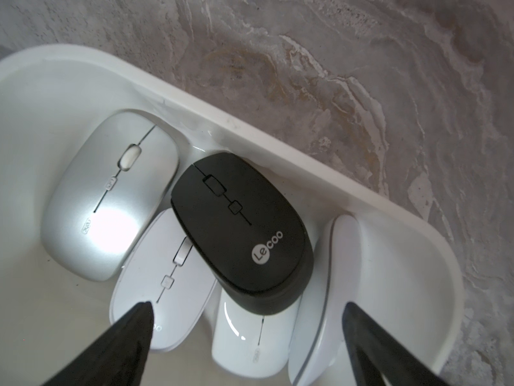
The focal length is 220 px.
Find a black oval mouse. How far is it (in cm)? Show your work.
Pixel: (243, 227)
Edges: (205, 260), (288, 202)
Span in pixels = √((288 - 205)² + (260 - 202)²) = 101 px
True span ≈ 5.5 cm
Depth = focal length · true span / span in pixels = 220 · 5.5 / 101 = 12.0 cm
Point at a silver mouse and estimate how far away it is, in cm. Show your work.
Pixel: (110, 189)
Edges: (62, 265), (154, 124)
Span in pixels = √((154 - 62)² + (265 - 124)²) = 168 px
True span ≈ 10.7 cm
Depth = focal length · true span / span in pixels = 220 · 10.7 / 168 = 14.0 cm
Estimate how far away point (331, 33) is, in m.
0.16
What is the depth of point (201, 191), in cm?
12.5
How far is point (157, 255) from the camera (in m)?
0.14
